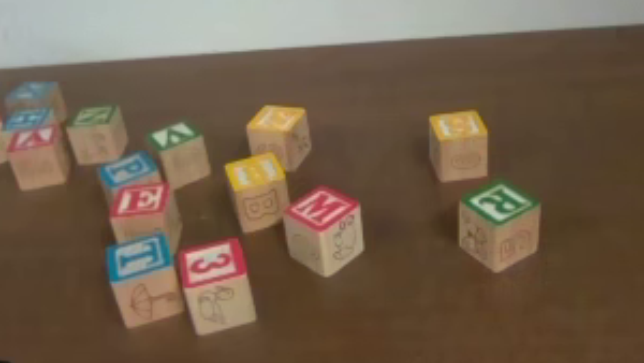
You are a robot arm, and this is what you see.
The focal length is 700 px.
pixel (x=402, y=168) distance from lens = 45 centimetres
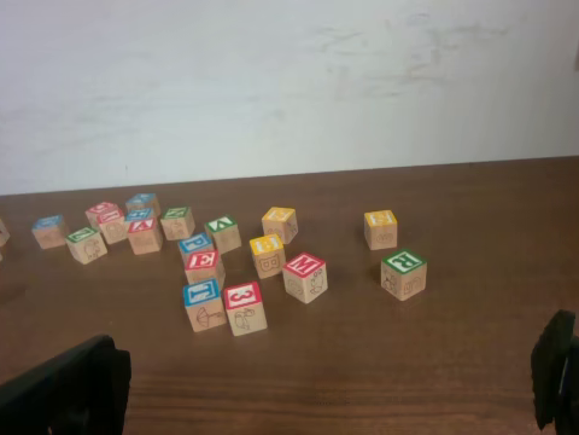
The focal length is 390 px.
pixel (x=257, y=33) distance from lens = 53 centimetres
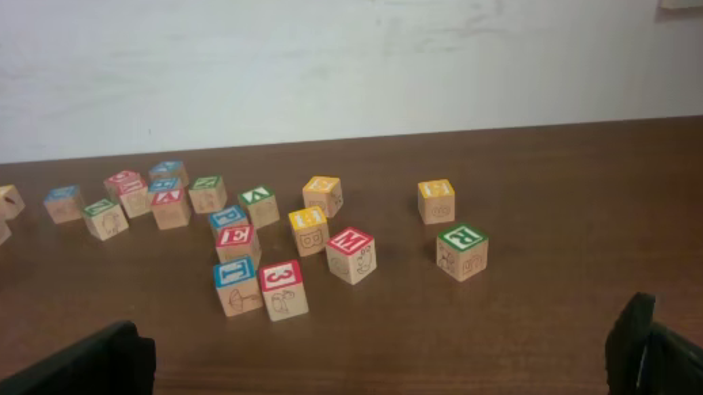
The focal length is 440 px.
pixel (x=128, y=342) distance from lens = 9 centimetres
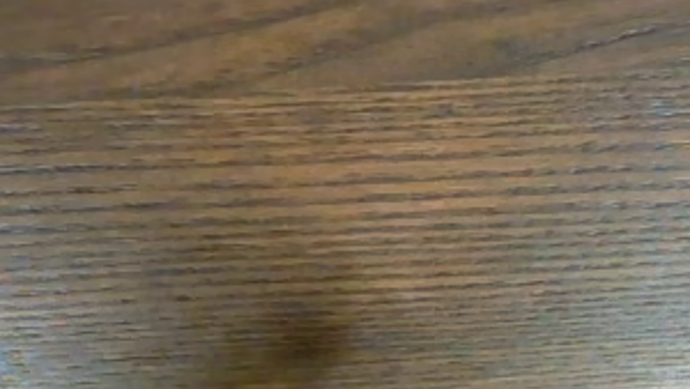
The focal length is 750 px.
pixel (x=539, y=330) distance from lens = 11 centimetres
